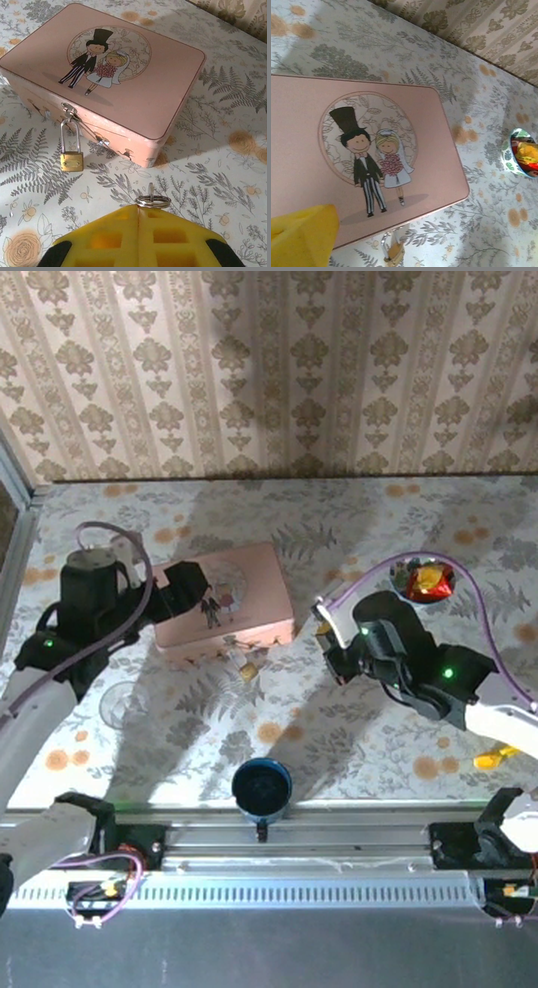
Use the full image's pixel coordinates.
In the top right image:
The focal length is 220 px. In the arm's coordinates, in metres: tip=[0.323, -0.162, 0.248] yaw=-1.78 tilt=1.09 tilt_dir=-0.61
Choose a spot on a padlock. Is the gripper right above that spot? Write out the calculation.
Padlock: pixel (393, 253)
Spot straight below the gripper: (344, 234)
Gap right in the image ~ 0.083 m
Gap up in the image ~ -0.015 m
Image right, in the arm's axes = (cos(yaw), sin(yaw)) = (cos(-1.78), sin(-1.78)) = (-0.208, -0.978)
Image up, in the arm's axes = (-sin(yaw), cos(yaw)) = (0.978, -0.208)
Move = gap right * image right + gap up * image up = 0.083 * (-0.208, -0.978) + (-0.015) * (0.978, -0.208) = (-0.032, -0.078) m
Target = tip + move = (0.323, -0.162) + (-0.032, -0.078) = (0.291, -0.240) m
Distance to move = sqrt((-0.032)**2 + (-0.078)**2) = 0.084 m
Lined up (within 0.02 m)? 0.084 >= 0.02, so no
